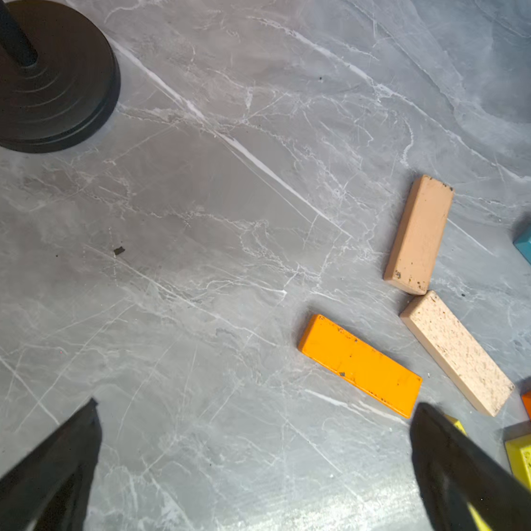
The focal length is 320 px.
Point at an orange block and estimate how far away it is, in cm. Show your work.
Position in the image: (360, 363)
Endpoints: (350, 383), (373, 347)
Size in the image = sqrt((373 - 350)^2 + (383 - 347)^2) = 43 px
Physical size: about 2.8 cm
Distance = focal length * physical size / size in the image = 320 * 2.8 / 43 = 20.8 cm
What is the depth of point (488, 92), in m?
0.305
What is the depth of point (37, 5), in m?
0.242
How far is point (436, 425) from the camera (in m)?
0.085
